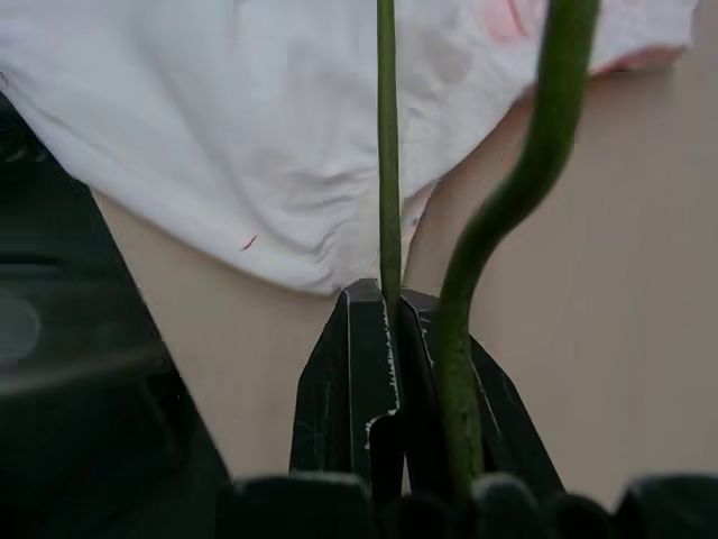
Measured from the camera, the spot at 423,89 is 8.4 inches away.
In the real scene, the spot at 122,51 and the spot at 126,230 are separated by 3.7 inches, point to point.
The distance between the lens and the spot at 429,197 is 8.2 inches.
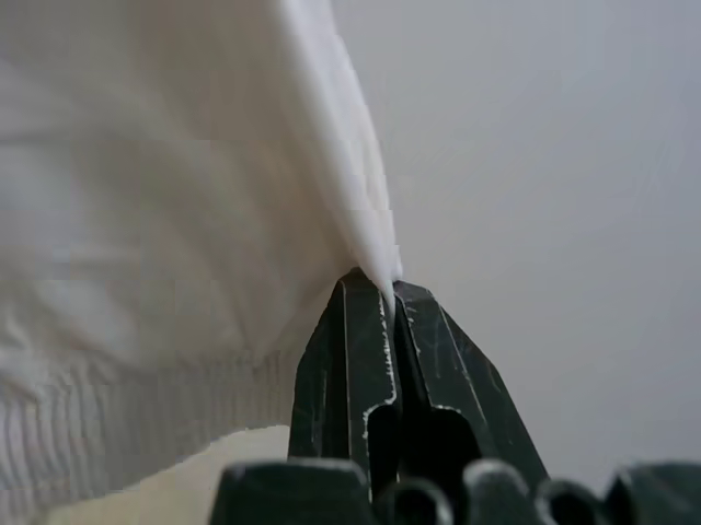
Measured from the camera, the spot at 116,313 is 4.1 inches away.
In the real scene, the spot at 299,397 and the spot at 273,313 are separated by 1.5 inches, point to point.
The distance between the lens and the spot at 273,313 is 3.9 inches.
